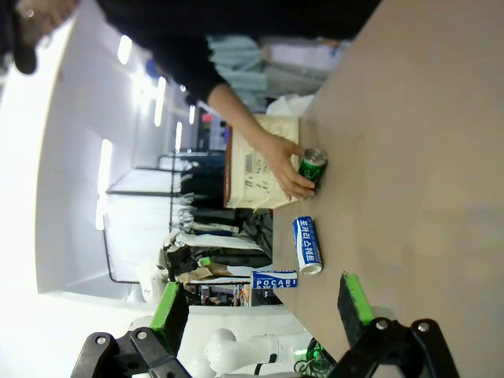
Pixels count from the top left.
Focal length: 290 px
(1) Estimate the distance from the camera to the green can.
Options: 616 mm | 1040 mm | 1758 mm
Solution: 616 mm
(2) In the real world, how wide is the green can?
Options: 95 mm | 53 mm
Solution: 53 mm
